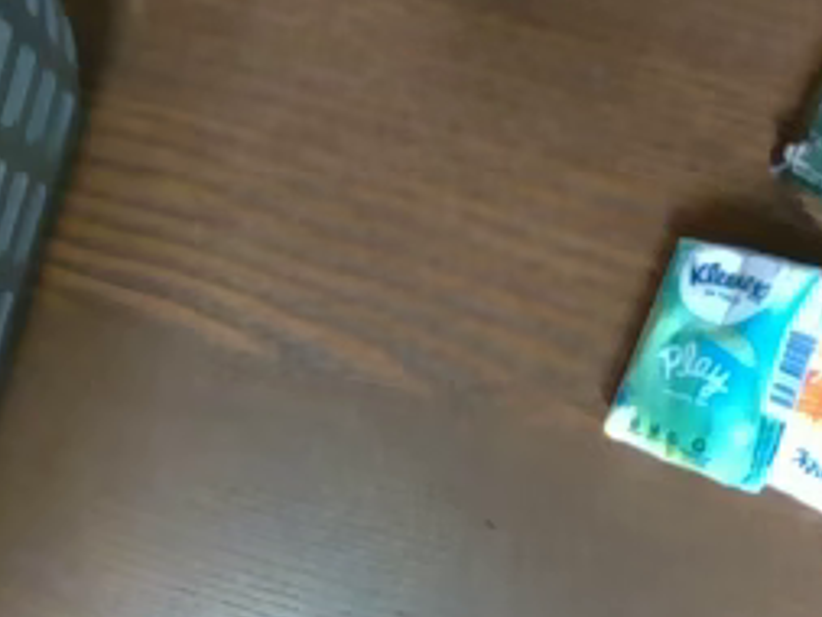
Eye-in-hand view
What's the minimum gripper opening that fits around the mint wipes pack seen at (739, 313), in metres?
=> 0.052 metres
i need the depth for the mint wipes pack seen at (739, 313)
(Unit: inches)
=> 13.5 inches
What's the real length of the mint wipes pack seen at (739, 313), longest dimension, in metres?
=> 0.074 metres
